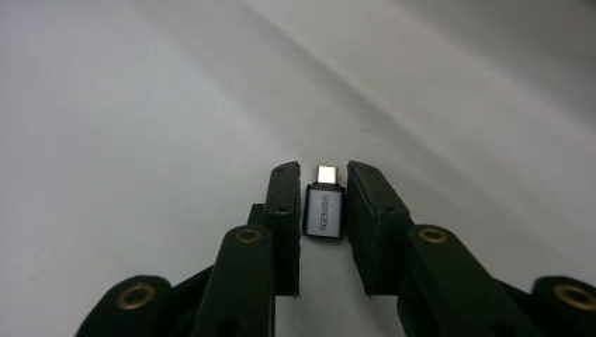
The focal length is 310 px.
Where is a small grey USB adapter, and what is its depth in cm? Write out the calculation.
Pixel: (321, 222)
Edge pixels: (321, 236), (327, 166)
Apparent size = sqrt((327 - 321)^2 + (236 - 166)^2) = 70 px
Actual size ≈ 2.6 cm
Depth = focal length * actual size / apparent size = 310 * 2.6 / 70 = 11.5 cm
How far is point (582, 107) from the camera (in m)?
0.119
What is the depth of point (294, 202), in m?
0.076
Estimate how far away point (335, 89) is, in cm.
12.8
